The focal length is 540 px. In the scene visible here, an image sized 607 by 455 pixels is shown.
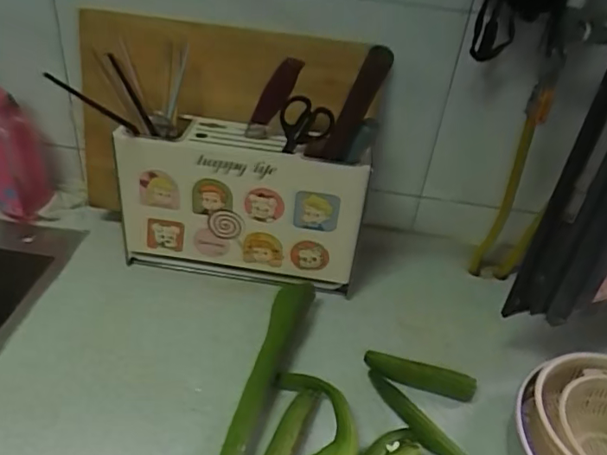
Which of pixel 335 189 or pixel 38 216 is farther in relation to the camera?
pixel 38 216

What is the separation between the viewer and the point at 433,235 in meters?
0.973

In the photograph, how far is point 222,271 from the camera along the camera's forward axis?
0.844 meters

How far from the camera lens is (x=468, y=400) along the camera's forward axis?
27.72 inches

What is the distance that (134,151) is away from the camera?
0.729 m

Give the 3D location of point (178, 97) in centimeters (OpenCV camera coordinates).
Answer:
(-19.4, -20.2, 82.8)

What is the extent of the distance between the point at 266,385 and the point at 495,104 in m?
0.528

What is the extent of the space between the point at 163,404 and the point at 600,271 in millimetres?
534

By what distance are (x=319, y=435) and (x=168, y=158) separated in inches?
15.92

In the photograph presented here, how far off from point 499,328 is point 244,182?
448 millimetres

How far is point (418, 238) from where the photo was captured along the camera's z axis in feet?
3.206

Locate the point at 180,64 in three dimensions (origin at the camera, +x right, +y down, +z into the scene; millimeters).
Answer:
(-165, -219, 717)

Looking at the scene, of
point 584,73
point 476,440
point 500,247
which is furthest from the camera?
point 500,247

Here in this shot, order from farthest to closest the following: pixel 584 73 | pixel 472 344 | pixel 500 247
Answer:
1. pixel 500 247
2. pixel 472 344
3. pixel 584 73

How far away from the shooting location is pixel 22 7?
30.74 inches

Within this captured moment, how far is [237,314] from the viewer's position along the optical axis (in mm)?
798

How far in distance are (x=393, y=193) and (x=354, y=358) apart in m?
0.327

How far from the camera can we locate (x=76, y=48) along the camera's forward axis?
2.564 feet

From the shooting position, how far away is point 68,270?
0.832 m

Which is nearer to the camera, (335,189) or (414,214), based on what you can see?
(335,189)

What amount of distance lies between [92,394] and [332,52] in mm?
547

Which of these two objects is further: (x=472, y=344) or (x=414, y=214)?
(x=414, y=214)

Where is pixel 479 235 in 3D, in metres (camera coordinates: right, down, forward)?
(0.312, 0.015, 0.954)
